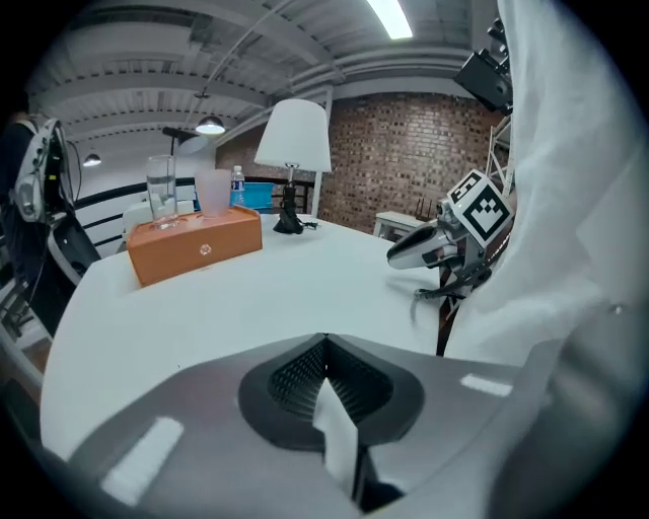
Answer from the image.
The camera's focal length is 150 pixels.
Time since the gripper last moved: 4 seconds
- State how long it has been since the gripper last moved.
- It has been 4 seconds since the gripper last moved.
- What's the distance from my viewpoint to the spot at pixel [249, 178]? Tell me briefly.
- From the viewpoint of this photo, the spot at pixel [249, 178] is 150 cm away.
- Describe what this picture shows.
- A robot gripper faces a white table holding an orange box with drinkware on it and a lamp with a white shade, in a room with a brick wall.
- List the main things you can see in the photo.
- table, lamp, orange box, glass, cup, water bottle, backpack, brick wall
